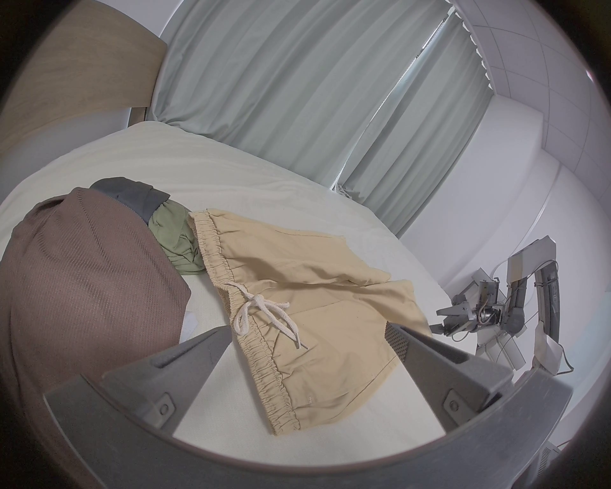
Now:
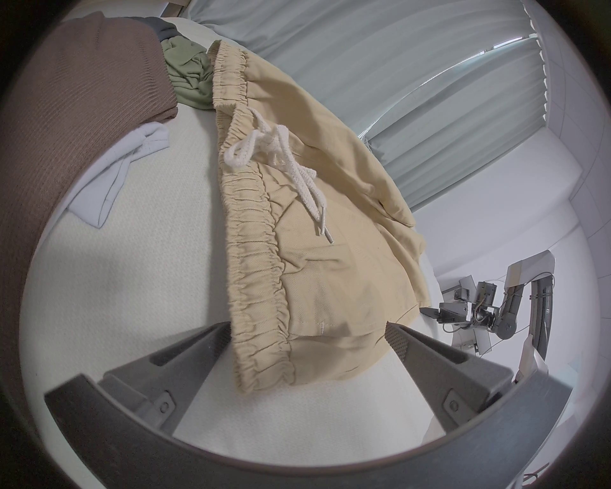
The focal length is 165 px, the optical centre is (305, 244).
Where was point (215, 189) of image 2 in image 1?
[235, 342]
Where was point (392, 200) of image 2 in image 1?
[356, 279]
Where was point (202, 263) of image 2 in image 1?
[243, 385]
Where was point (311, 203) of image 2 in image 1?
[289, 332]
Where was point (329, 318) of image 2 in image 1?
[313, 394]
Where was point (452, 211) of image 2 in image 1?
[440, 217]
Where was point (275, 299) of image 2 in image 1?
[281, 393]
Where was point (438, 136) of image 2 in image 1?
[402, 158]
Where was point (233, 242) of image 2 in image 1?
[254, 372]
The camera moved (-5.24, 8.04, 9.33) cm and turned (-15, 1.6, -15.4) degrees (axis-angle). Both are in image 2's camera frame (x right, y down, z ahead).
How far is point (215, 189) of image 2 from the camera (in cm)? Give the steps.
Match in image 1: (235, 342)
Lens distortion: too large to triangulate
Estimated depth ~ 9.8 cm
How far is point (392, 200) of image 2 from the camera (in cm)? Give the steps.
Match in image 1: (356, 279)
Lens distortion: too large to triangulate
Estimated depth ~ 24.1 cm
